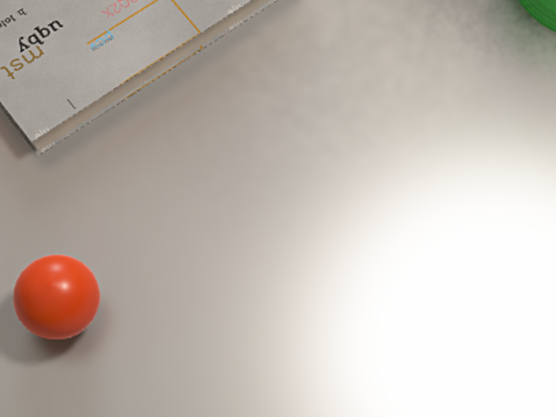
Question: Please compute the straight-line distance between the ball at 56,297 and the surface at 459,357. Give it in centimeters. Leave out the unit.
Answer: 19

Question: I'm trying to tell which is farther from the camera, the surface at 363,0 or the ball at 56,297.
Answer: surface at 363,0

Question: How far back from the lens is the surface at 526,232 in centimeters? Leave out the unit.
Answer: 63

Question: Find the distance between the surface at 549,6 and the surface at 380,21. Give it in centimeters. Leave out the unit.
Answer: 9

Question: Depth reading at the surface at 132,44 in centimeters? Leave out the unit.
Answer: 66

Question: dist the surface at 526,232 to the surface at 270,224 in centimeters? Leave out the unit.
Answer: 13

